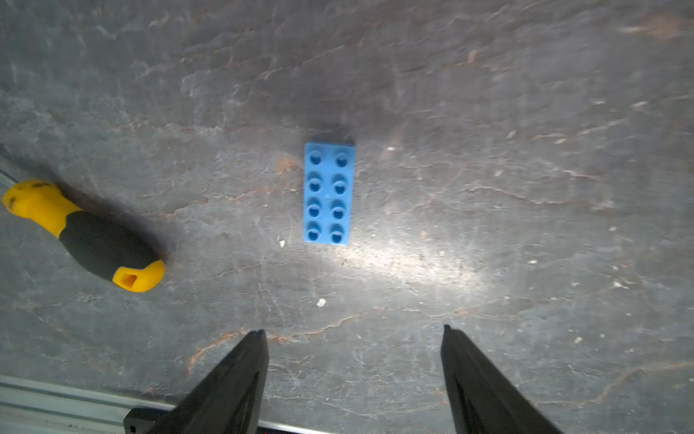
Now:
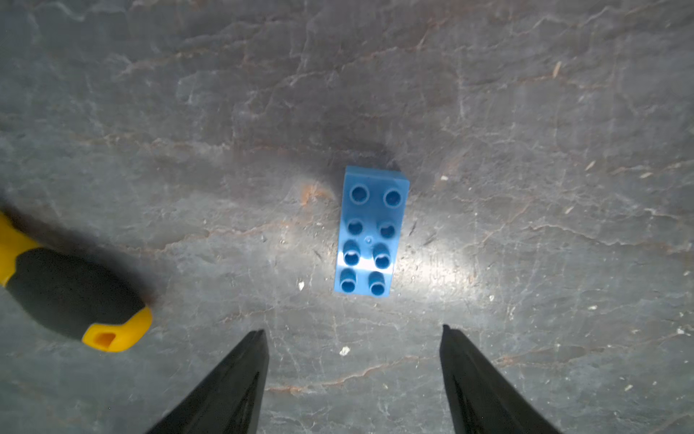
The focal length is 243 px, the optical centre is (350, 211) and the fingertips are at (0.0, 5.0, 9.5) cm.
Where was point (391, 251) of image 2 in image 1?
[346, 205]
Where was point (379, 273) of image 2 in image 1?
[338, 225]
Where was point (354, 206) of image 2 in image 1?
[312, 169]
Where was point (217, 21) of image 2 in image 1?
[209, 33]
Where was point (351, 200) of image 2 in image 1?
[309, 164]
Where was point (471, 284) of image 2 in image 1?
[422, 240]
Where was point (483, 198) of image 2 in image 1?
[424, 165]
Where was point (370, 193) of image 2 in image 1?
[324, 158]
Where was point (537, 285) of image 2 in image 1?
[480, 241]
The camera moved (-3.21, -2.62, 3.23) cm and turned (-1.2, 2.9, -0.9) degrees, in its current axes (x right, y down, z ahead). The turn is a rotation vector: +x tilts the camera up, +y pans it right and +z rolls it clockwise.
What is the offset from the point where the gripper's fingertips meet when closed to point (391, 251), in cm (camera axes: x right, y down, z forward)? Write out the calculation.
Match in image 1: (346, 205)
Lens distortion: small
With the camera's turn undone = (346, 205) rotated by (1.2, -2.9, 0.9) degrees = (334, 200)
Disparity in x = 334 - 391 = -57 px
Pixels from centre = 334 - 350 = -16 px
Depth = (focal length · move right - pixels from centre · move ahead) / disparity = (243 · (-3.21) - (-16) · 3.23) / (-57) = (-780.03 - (-51.68)) / (-57) = -728.35 / (-57) = 12.8 cm
Right of the camera = (x - centre x) · depth / focal length = (391 - 350) · 12.8 / 243 = 2.2 cm
Down from the camera = (y - centre y) · depth / focal length = (251 - 211) · 12.8 / 243 = 2.1 cm
From the fingertips = (right, down, depth) - fingertips = (2.2, 2.1, 12.8) - (0.0, 5.0, 9.5) = (2.2, -2.9, 3.3) cm
If I closed now, would that point be between the fingertips? no
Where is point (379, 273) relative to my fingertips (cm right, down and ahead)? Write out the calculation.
Match in image 1: (338, 225)
Lens distortion: small
With the camera's turn undone = (338, 225) rotated by (1.2, -2.9, 0.9) degrees = (325, 220)
Disparity in x = 325 - 379 = -54 px
Pixels from centre = 325 - 350 = -25 px
Depth = (focal length · move right - pixels from centre · move ahead) / disparity = (243 · (-3.21) - (-25) · 3.23) / (-54) = (-780.03 - (-80.75)) / (-54) = -699.28 / (-54) = 12.9 cm
Right of the camera ≈ 1.5 cm
Down from the camera ≈ 3.1 cm
From the fingertips = (right, down, depth) - fingertips = (1.5, 3.1, 12.9) - (0.0, 5.0, 9.5) = (1.5, -1.9, 3.4) cm
If I closed now, would that point be between the fingertips? no
